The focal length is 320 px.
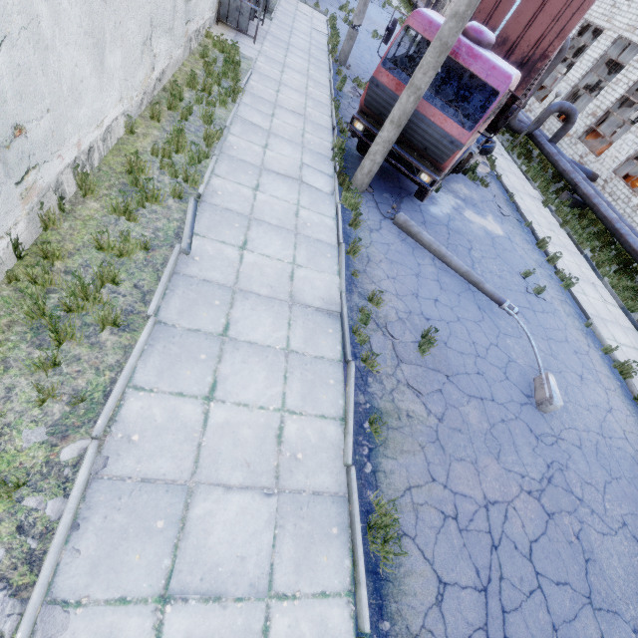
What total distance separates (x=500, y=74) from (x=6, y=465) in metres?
10.6

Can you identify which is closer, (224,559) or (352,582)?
(224,559)

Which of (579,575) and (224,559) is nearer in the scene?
(224,559)

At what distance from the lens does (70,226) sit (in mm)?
4844

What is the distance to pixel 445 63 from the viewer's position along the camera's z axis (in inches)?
444

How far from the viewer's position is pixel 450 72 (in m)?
11.7

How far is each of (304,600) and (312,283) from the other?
463 cm

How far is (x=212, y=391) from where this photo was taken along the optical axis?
4.30 metres

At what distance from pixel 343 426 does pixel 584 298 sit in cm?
1141

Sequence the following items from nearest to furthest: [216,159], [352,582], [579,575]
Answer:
[352,582]
[579,575]
[216,159]

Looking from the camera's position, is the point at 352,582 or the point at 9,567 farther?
the point at 352,582

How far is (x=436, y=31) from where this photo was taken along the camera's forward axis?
284 inches

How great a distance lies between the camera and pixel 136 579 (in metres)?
3.02

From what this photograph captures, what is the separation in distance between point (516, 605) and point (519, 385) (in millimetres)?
4044

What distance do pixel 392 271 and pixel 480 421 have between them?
3.66 m

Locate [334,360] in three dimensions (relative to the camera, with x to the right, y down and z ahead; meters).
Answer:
(0.26, 0.70, 5.40)

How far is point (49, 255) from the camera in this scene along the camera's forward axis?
4.35m

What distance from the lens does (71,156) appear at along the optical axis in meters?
4.87

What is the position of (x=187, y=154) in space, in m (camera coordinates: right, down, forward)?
(-2.71, -3.41, 6.60)

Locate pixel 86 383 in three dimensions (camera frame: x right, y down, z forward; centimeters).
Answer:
(-275, 76, 377)

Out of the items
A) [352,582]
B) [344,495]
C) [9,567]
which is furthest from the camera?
[344,495]

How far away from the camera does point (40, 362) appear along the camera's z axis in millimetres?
3555

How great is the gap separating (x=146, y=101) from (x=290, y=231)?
4.56 metres
